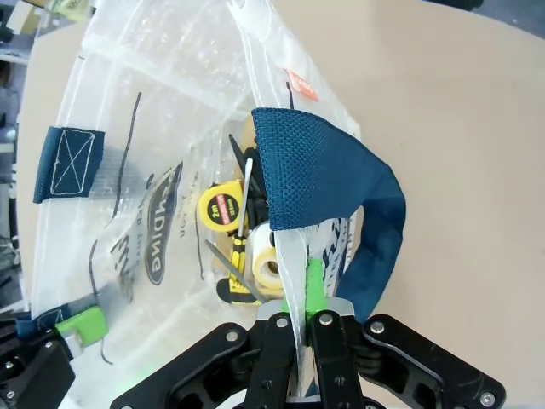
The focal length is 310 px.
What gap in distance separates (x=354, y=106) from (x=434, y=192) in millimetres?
149

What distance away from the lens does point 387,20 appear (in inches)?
13.71

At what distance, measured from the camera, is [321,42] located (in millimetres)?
367

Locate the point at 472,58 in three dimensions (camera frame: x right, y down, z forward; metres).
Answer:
(0.273, -0.212, 0.334)

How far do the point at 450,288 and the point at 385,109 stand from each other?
0.253 meters

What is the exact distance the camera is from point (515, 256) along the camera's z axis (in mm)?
345

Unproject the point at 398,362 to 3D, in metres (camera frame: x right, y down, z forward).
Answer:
(0.038, 0.048, 0.084)

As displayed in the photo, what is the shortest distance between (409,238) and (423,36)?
27.7cm

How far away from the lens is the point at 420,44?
34.5 cm

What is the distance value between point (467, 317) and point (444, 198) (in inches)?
6.96

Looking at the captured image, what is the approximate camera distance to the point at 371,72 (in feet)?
1.182

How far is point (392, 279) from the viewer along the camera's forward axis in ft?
1.236

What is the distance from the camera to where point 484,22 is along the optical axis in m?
0.323

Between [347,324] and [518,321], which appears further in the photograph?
[518,321]

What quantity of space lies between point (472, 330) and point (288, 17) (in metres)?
0.514

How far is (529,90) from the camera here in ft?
1.056

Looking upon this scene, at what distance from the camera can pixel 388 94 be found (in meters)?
0.359

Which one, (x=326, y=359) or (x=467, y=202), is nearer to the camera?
(x=326, y=359)

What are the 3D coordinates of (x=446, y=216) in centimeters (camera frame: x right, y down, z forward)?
(22.0, 0.8, 36.0)

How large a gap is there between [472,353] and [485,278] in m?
0.120

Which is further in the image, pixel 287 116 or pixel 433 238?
pixel 433 238
